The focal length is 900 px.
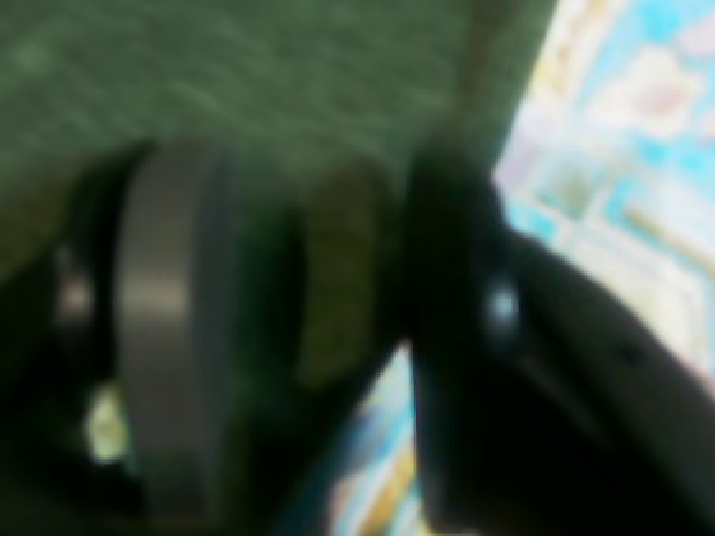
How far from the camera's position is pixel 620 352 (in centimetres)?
8.1

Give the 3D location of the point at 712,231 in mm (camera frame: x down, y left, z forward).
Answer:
(-6, -53, 140)

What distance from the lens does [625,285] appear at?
0.456ft

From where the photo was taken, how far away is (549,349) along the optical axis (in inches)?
3.28

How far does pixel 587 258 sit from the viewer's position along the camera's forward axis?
5.42 inches

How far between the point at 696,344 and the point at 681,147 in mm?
30

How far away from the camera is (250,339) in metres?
0.118

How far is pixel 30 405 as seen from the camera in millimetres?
77

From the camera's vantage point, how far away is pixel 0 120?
109mm

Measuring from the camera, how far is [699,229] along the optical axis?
5.49 inches

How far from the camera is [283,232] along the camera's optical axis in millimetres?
116

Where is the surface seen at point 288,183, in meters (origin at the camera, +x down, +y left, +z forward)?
(-0.011, 0.009, 0.115)

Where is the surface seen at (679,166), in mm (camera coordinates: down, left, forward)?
(-15, -48, 138)
